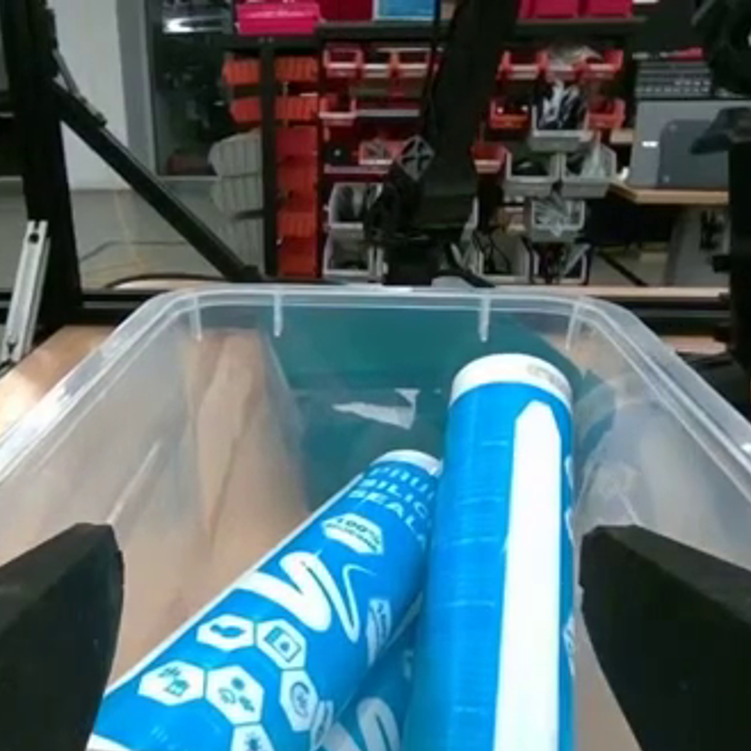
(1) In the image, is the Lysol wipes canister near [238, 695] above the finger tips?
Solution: No.
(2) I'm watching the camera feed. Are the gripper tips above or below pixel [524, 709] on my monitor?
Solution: The gripper tips appear above pixel [524, 709] in the photo.
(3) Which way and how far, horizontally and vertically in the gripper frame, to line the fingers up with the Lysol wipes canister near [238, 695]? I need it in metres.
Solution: Move the gripper 0.019 metres to the left and 0.059 metres down.
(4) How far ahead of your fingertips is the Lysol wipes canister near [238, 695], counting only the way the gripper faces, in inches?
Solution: 1.4 inches or so.
